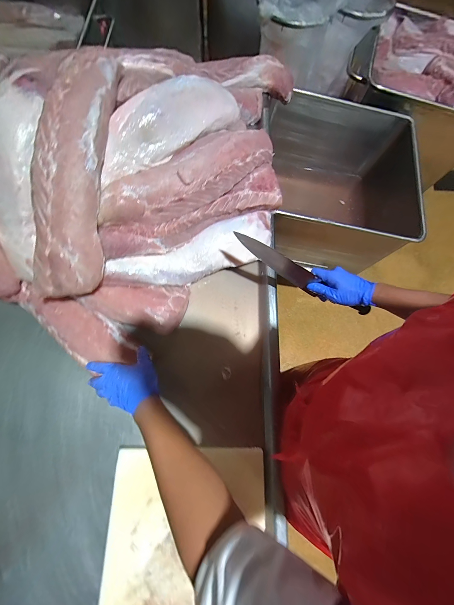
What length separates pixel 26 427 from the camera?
1.843 ft

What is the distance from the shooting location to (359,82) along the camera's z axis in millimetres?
1204

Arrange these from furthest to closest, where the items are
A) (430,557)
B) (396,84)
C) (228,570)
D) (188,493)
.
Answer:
1. (396,84)
2. (188,493)
3. (228,570)
4. (430,557)

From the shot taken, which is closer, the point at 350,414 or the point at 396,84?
the point at 350,414

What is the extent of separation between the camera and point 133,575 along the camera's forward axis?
0.460m

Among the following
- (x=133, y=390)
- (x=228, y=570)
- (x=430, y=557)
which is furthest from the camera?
(x=133, y=390)

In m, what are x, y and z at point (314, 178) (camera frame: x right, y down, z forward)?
(0.532, -0.757, 1.501)

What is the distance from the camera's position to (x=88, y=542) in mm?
488

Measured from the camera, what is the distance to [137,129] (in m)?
0.503

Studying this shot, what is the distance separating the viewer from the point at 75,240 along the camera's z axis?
18.62 inches

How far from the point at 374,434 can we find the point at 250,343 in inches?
16.32

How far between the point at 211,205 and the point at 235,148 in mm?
146

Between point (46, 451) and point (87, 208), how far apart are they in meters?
0.530

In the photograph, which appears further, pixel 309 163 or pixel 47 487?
pixel 309 163

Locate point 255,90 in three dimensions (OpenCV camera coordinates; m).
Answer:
(0.096, -0.704, 0.816)

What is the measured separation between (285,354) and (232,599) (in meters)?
1.283

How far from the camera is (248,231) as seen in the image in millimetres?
614

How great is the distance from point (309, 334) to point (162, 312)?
1150 mm

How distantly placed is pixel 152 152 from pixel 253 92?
0.527 metres

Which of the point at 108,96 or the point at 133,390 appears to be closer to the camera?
the point at 133,390

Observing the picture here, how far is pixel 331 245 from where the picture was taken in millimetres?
1063

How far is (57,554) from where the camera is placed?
1.589ft

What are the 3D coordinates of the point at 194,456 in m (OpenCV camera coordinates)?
(-0.045, 0.215, 0.343)
